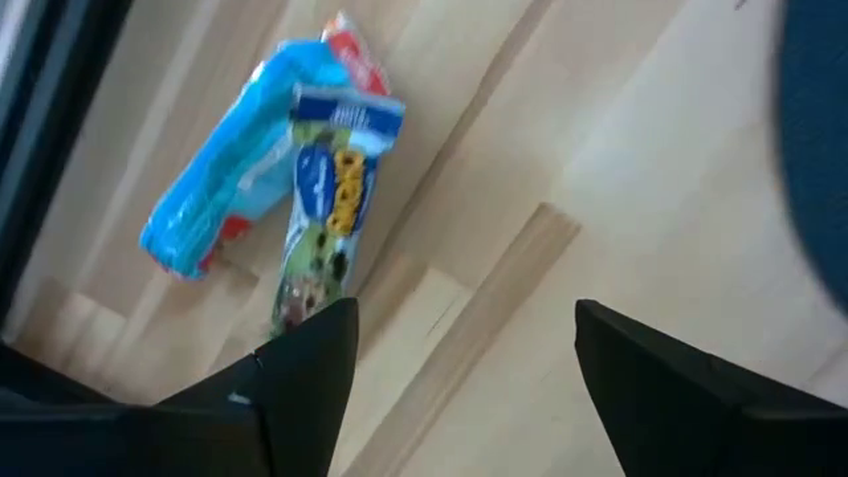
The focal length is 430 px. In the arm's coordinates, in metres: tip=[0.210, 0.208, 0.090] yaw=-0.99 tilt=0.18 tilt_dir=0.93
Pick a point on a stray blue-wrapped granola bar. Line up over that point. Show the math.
Stray blue-wrapped granola bar: pixel (346, 119)
Going straight down, the gripper lands at: (463, 251)
Error right in the image ≈ -0.043 m
Error up in the image ≈ 0.055 m
Image right, in the arm's axes = (cos(yaw), sin(yaw)) = (cos(-0.99), sin(-0.99)) = (0.549, -0.836)
Image up, in the arm's axes = (-sin(yaw), cos(yaw)) = (0.836, 0.549)
Move = error right * image right + error up * image up = -0.043 * (0.549, -0.836) + 0.055 * (0.836, 0.549) = (0.022, 0.066) m
Target = tip + move = (0.210, 0.208) + (0.022, 0.066) = (0.232, 0.274) m
Length of the move = sqrt(0.022^2 + 0.066^2) = 0.070 m
Lined up before the move (within 0.02 m)? 0.070 >= 0.02, so no
